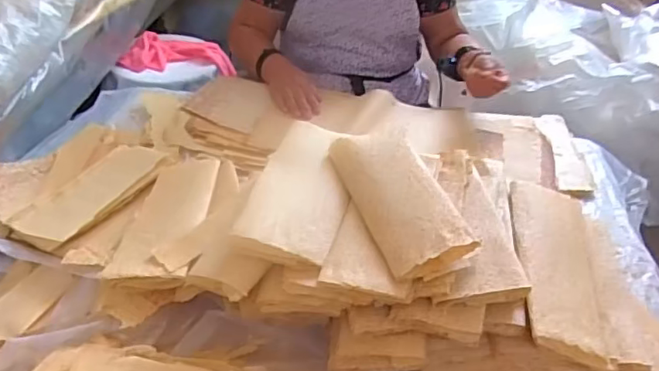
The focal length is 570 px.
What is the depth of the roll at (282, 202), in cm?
78.8
